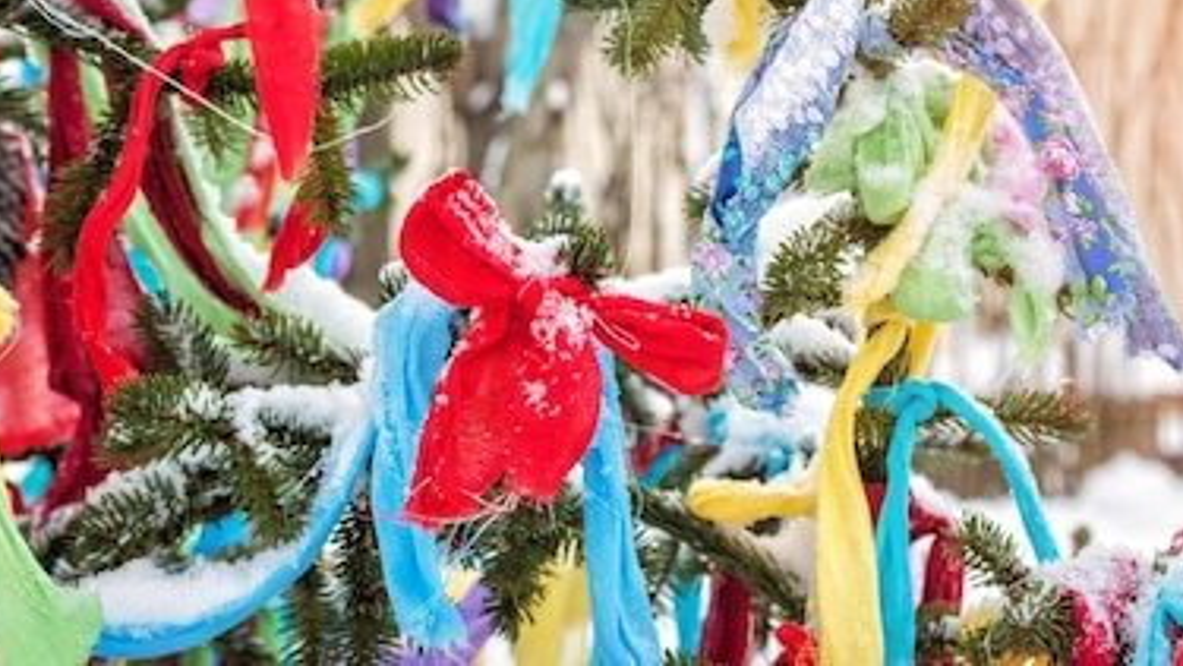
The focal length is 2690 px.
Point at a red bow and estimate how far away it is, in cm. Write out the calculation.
Location: (525, 355)
Endpoints: (465, 172), (541, 497)
Span in the image = sqrt((541 - 465)^2 + (497 - 172)^2) = 334 px
Real span ≈ 11.0 cm
Depth = focal length * real span / span in the image = 2690 * 11.0 / 334 = 88.6 cm
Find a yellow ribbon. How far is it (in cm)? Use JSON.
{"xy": [970, 99], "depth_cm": 101.2}
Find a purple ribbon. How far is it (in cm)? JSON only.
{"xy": [1048, 127], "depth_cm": 97.3}
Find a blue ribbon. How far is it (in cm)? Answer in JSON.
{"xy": [783, 118], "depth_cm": 88.8}
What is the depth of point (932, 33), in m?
0.954
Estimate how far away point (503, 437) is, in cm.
87.9
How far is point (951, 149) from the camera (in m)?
1.004
